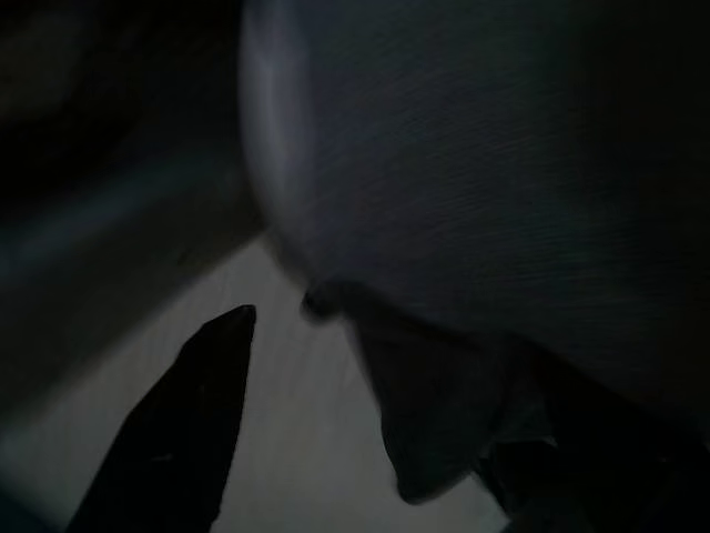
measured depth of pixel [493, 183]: 84 millimeters.
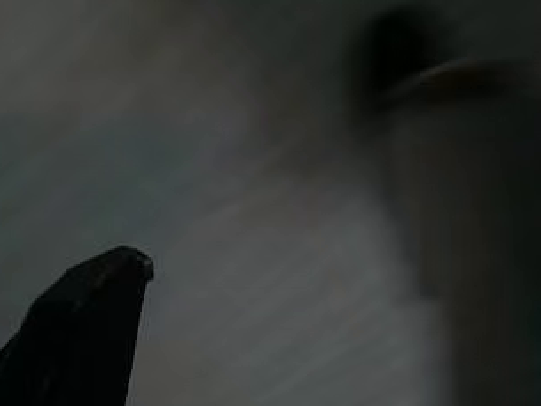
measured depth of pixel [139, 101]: 620 millimeters.
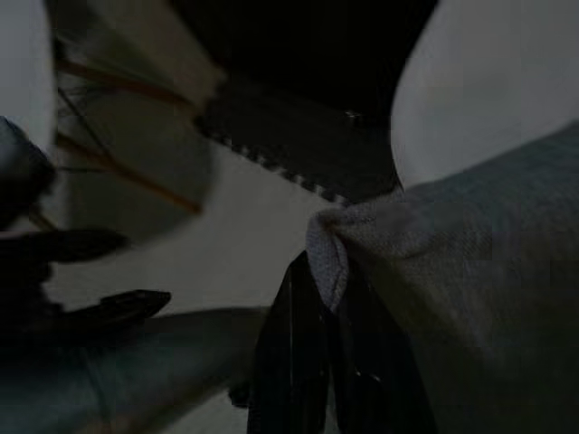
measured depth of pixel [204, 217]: 1048 millimeters.
